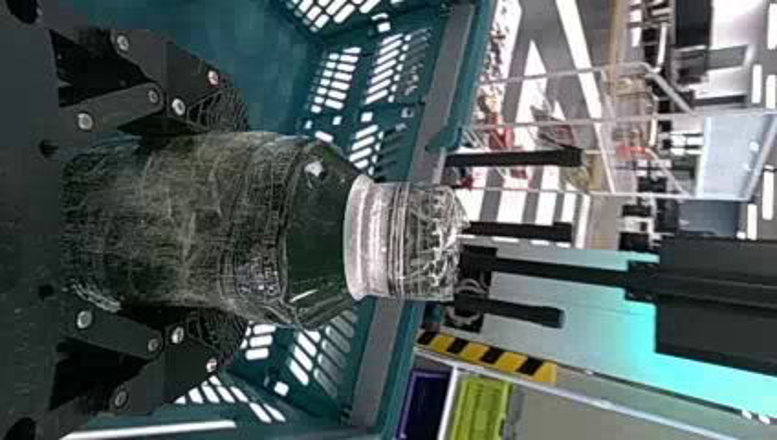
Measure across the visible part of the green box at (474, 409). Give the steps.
True size ≈ 20.6 cm
Edge pixels: (454, 405), (505, 415)
Apparent size = √((505 - 454)² + (415 - 405)²) = 52 px
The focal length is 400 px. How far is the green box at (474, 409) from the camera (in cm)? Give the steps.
Distance from the camera = focal length × true size / apparent size = 400 × 20.6 / 52 = 158.5 cm
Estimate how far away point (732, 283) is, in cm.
93.5
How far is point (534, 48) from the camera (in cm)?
344.2
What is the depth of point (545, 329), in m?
1.868
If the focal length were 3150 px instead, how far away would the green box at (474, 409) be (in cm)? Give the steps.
Distance from the camera = focal length × true size / apparent size = 3150 × 20.6 / 52 = 1247.9 cm
